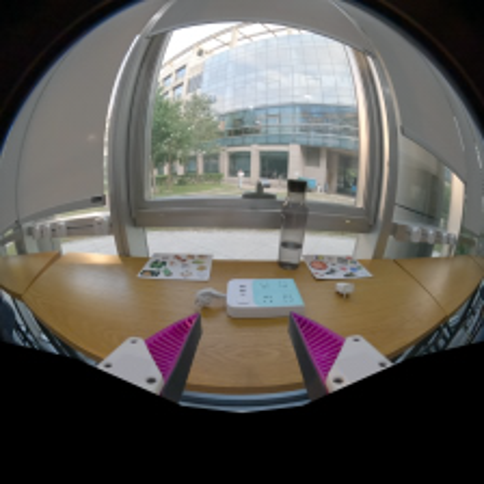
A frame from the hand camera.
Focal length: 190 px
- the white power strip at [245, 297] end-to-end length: 15.3 cm
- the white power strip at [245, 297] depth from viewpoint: 37.3 cm
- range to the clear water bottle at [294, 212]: 47.7 cm
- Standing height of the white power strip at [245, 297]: 3.1 cm
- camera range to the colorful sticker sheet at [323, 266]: 54.9 cm
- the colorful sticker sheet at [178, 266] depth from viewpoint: 53.5 cm
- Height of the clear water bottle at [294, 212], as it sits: 24.1 cm
